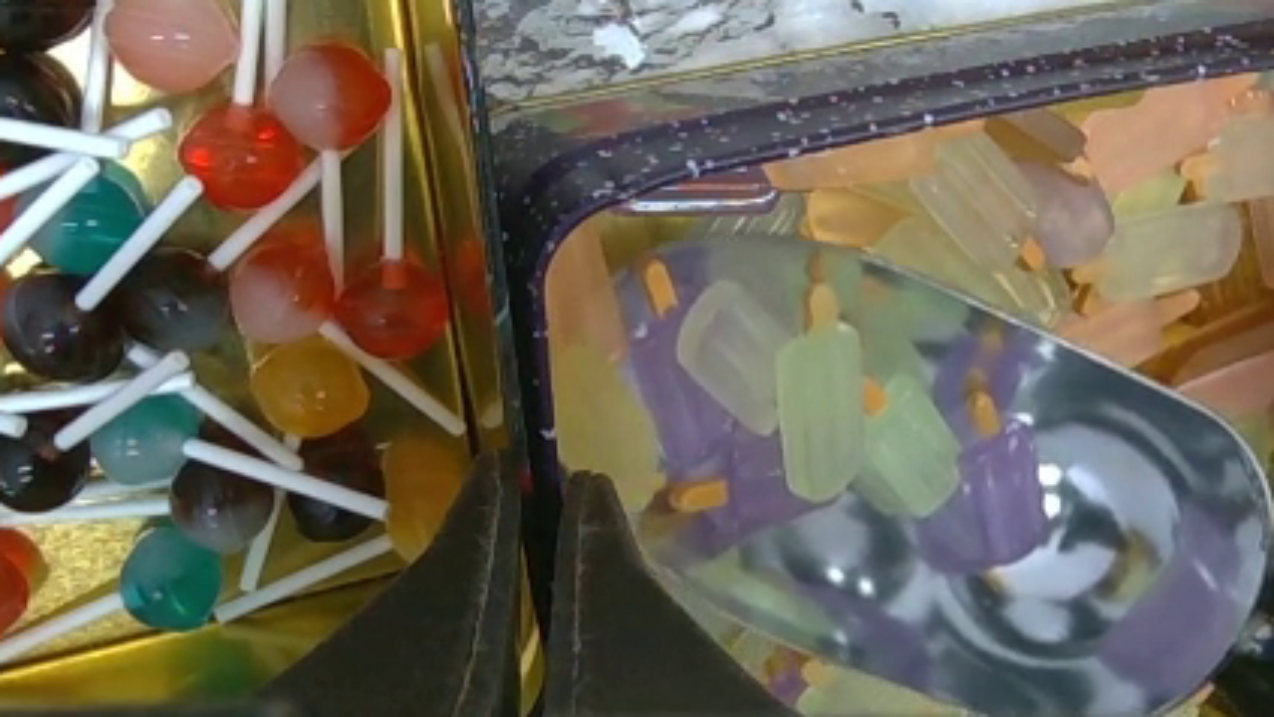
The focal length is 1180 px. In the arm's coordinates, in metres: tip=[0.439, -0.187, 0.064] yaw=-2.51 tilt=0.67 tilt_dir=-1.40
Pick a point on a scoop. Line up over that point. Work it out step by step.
Scoop: pixel (911, 486)
Going straight down, the gripper lands at: (503, 424)
Error right in the image ≈ 0.057 m
Error up in the image ≈ -0.010 m
Image right, in the arm's axes = (cos(yaw), sin(yaw)) = (cos(-2.51), sin(-2.51)) = (-0.807, -0.590)
Image up, in the arm's axes = (-sin(yaw), cos(yaw)) = (0.590, -0.807)
Move = error right × image right + error up × image up = 0.057 × (-0.807, -0.590) + (-0.010) × (0.590, -0.807) = (-0.052, -0.026) m
New position = tip + move = (0.439, -0.187) + (-0.052, -0.026) = (0.387, -0.213) m
Distance to move = √((-0.052)² + (-0.026)²) = 0.058 m
Lined up before moving (within 0.02 m)? 0.058 ≥ 0.02, so no
